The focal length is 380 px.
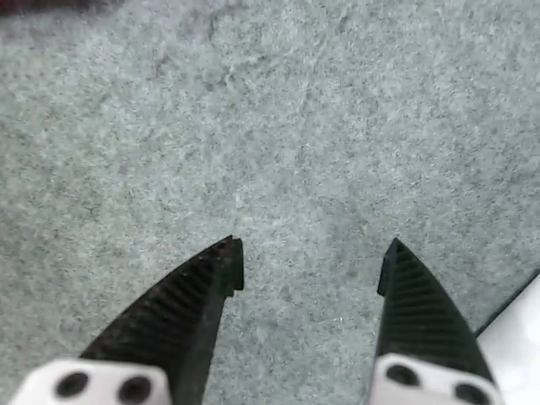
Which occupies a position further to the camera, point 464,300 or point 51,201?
point 464,300

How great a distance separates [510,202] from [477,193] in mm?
18

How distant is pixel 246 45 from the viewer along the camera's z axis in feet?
0.54

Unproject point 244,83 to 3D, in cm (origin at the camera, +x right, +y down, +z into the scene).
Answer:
(-0.9, -5.0, 16.9)

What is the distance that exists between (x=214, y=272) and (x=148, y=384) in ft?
0.14

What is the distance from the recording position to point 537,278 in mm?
199

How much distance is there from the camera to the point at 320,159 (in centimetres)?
18.1

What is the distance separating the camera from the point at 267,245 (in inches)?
7.65

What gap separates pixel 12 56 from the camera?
16.5 cm

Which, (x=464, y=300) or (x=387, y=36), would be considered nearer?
(x=387, y=36)

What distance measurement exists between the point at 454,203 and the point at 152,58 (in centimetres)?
15.7

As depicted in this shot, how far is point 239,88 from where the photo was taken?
17.0 centimetres

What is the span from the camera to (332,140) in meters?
0.18

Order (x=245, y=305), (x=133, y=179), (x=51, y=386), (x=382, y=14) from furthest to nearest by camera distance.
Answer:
(x=245, y=305) → (x=133, y=179) → (x=382, y=14) → (x=51, y=386)

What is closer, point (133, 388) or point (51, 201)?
point (133, 388)

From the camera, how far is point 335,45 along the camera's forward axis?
6.52 inches

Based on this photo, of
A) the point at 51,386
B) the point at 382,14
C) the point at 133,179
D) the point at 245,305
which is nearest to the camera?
the point at 51,386

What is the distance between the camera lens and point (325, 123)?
0.577 ft

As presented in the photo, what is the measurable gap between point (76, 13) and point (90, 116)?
42 mm

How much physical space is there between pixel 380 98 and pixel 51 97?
0.480 feet

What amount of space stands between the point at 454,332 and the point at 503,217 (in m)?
0.13

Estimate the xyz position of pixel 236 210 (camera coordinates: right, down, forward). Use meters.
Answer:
(-0.014, 0.006, 0.188)

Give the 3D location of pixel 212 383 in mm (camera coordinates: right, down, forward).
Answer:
(-30, 107, 221)
